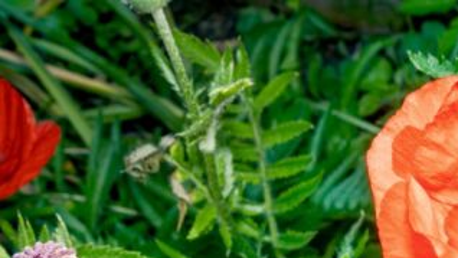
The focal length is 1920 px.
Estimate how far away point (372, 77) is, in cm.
99.5
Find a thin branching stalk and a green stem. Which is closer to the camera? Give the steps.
Thin branching stalk: at (264, 179), depth: about 84.7 cm
Green stem: at (193, 114), depth: about 75.8 cm
Compare the depths: 75.8 < 84.7
Closer to the camera: green stem
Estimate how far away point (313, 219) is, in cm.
88.4
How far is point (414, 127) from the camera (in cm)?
61.4
